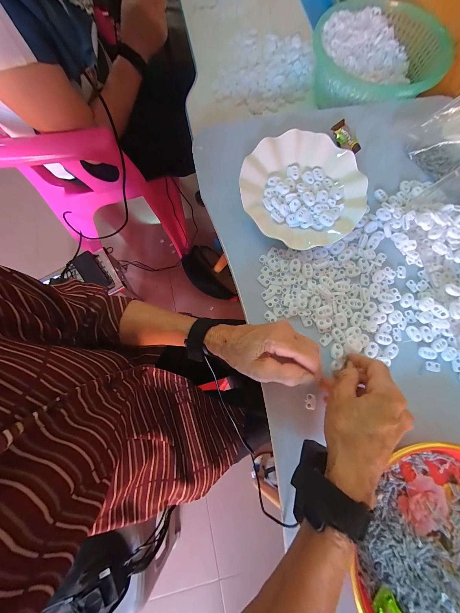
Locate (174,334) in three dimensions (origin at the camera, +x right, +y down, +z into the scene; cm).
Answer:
(-7.4, 3.7, 29.8)

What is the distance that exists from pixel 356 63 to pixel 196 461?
0.75m

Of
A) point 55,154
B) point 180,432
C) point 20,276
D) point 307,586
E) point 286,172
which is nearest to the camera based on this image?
point 307,586

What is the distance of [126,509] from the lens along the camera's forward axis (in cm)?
34.3

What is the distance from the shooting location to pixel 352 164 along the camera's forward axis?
340 mm

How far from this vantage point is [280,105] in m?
0.47

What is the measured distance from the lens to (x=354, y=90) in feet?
1.25

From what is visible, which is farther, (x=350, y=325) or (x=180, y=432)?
(x=180, y=432)

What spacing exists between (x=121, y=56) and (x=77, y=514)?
2.723 ft

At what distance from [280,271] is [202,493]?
41.2cm

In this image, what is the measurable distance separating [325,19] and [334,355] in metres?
0.58

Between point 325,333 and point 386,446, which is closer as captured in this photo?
point 386,446

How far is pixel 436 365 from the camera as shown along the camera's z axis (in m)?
0.30

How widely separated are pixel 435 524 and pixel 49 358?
446 mm

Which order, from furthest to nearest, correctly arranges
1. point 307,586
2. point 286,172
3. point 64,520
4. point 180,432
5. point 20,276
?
point 180,432
point 286,172
point 20,276
point 64,520
point 307,586

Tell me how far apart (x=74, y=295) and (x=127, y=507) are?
0.33 metres

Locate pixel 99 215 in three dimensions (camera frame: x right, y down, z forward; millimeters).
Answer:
(-674, -469, 1151)

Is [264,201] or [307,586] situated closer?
[307,586]

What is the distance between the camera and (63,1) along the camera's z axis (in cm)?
49.6

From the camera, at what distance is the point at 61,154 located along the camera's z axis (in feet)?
1.53

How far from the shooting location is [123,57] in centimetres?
51.2

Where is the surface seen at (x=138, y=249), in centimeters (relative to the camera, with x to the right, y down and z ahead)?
(-45.9, -28.6, 112.6)

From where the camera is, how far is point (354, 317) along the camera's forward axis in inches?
12.04
